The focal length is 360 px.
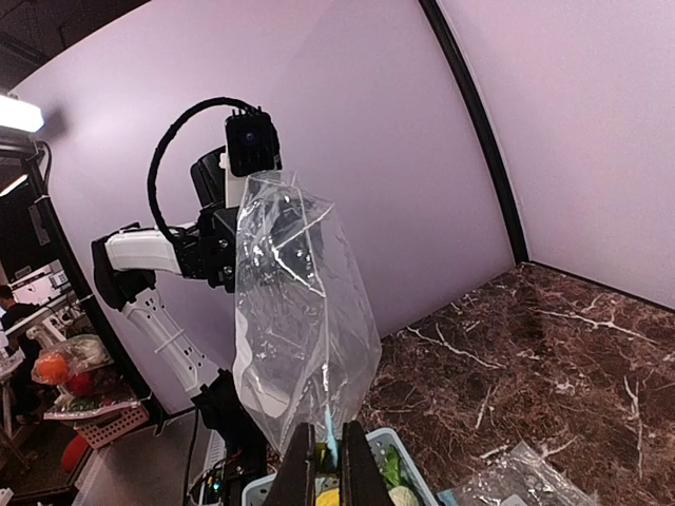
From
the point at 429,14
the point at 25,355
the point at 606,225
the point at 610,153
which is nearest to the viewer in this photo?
the point at 610,153

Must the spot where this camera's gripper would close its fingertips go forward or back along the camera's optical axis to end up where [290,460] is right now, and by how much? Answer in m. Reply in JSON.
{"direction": "back", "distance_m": 0.021}

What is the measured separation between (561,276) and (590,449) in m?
0.452

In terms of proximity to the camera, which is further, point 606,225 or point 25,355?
point 25,355

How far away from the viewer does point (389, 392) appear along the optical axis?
0.599 meters

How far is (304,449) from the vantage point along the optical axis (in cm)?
7.7

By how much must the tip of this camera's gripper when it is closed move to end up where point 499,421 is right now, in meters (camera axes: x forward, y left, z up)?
(0.333, -0.238, -0.180)

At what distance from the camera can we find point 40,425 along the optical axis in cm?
254.3

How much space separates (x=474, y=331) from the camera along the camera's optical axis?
655 mm

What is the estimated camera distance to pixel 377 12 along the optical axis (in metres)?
0.714

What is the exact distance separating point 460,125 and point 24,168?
1.023 metres

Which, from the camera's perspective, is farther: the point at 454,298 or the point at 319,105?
the point at 454,298

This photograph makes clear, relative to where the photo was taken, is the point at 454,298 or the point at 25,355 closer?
the point at 454,298

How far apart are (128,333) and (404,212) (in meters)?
0.699

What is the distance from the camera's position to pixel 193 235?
391 mm

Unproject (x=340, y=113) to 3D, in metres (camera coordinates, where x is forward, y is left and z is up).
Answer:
(0.739, -0.027, 0.303)

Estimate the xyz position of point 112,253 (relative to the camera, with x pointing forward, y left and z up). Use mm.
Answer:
(489, 331, 1)

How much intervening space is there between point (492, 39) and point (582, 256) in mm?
499

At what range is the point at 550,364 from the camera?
473 mm

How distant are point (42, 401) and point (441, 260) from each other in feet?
12.366

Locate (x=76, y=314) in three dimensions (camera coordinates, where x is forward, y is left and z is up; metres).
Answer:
(0.864, 0.727, -0.175)

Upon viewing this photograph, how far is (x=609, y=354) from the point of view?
0.418 metres

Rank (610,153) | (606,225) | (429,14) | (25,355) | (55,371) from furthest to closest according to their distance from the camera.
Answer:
(25,355), (429,14), (55,371), (606,225), (610,153)

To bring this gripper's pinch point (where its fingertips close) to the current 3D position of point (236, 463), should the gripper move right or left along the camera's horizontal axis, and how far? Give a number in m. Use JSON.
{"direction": "left", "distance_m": 0.158}

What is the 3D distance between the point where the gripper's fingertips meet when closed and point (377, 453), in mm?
372

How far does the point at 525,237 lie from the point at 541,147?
271 millimetres

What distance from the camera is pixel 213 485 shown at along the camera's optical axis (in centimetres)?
50.9
